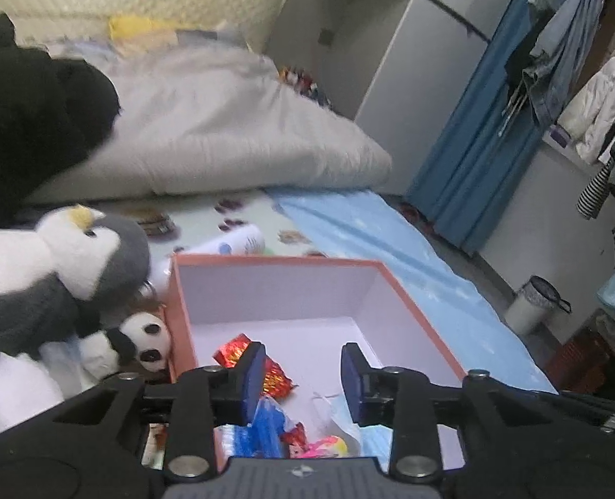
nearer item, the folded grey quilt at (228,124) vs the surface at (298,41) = folded grey quilt at (228,124)
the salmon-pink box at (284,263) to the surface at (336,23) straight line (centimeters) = 198.4
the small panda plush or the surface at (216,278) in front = small panda plush
